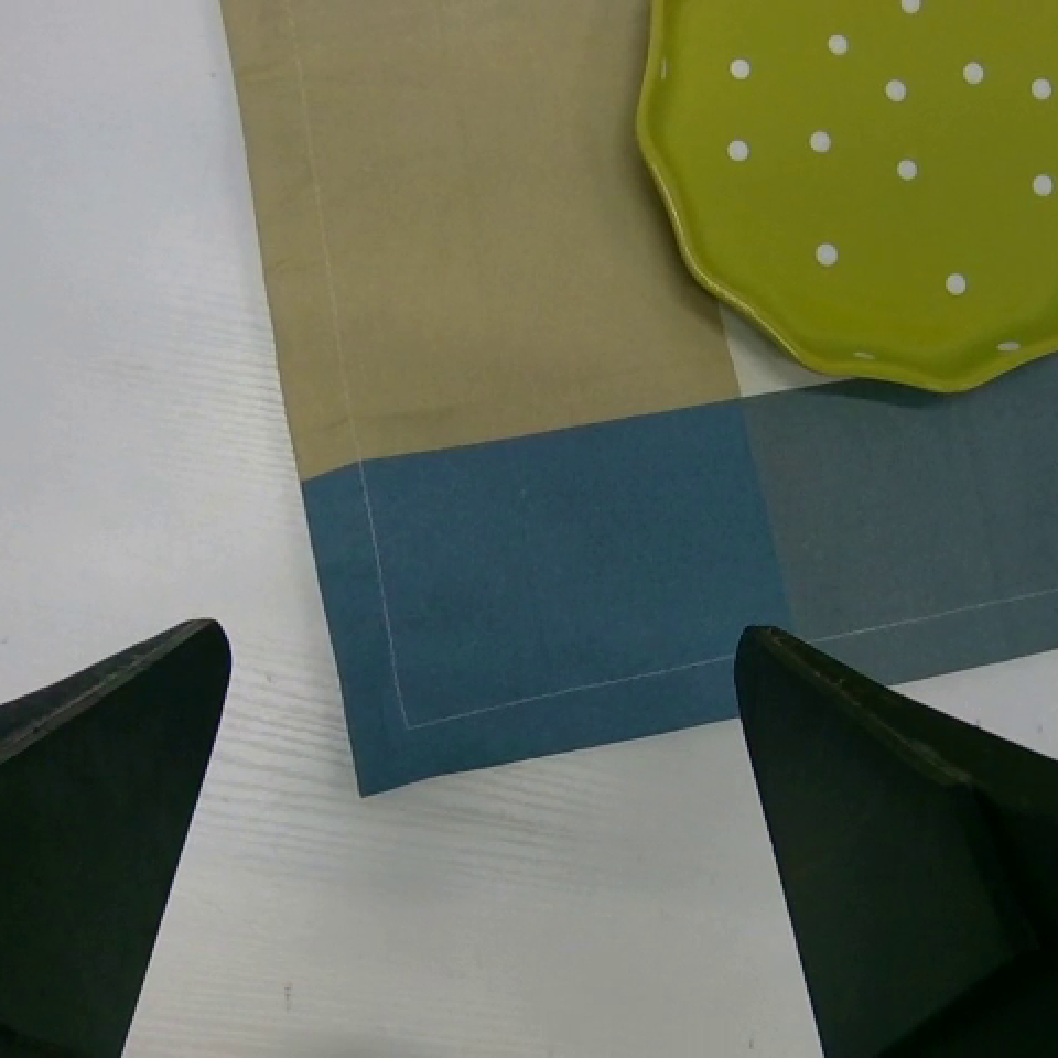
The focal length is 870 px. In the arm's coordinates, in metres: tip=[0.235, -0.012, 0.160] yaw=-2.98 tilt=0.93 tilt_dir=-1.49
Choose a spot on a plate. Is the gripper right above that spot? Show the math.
Plate: at (922, 188)
Spot straight below the gripper: (452, 608)
Gap right in the picture ≈ 0.164 m
Gap up in the picture ≈ 0.150 m
Picture right, in the arm's axes = (cos(yaw), sin(yaw)) = (cos(-2.98), sin(-2.98)) = (-0.987, -0.161)
Picture up, in the arm's axes = (-sin(yaw), cos(yaw)) = (0.161, -0.987)
Move = gap right × picture right + gap up × picture up = 0.164 × (-0.987, -0.161) + 0.150 × (0.161, -0.987) = (-0.138, -0.174) m
Target = tip + move = (0.235, -0.012) + (-0.138, -0.174) = (0.097, -0.186) m
Distance to move = √((-0.138)² + (-0.174)²) = 0.222 m
Lined up (within 0.02 m)? 0.222 ≥ 0.02, so no
